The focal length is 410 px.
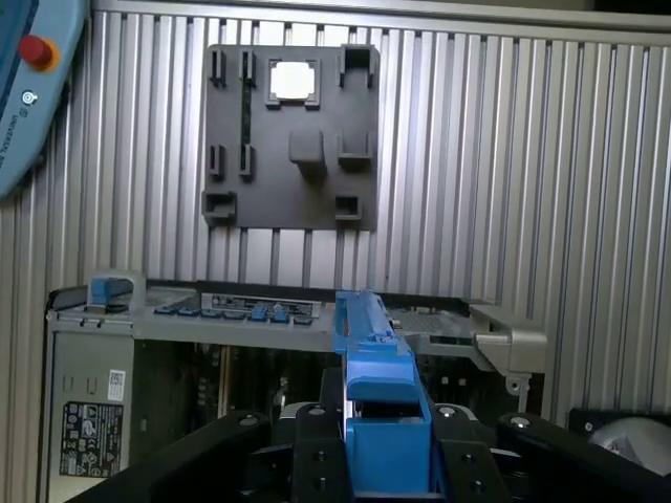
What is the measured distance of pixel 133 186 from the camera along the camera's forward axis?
0.499m

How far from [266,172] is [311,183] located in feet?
0.182

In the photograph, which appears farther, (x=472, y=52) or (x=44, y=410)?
(x=472, y=52)

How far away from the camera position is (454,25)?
496mm

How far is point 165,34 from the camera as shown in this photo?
493mm

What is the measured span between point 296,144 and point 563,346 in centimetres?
41.2

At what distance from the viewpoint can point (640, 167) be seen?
502 mm

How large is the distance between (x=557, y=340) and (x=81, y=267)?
59.7 cm

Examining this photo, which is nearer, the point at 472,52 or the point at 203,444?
the point at 203,444

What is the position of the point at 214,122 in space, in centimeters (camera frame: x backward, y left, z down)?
(-48.8, 14.7, -15.8)

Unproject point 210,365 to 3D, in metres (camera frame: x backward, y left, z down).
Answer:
(-0.480, 0.149, 0.130)

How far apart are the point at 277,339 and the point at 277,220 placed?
19.7cm

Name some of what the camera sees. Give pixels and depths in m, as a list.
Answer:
- teach pendant (21, 105): 0.458 m

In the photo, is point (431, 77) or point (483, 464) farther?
point (431, 77)

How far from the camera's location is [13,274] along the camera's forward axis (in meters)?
0.501

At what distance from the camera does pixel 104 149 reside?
497mm

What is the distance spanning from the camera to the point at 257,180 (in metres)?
0.491

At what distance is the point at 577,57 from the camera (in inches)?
19.65
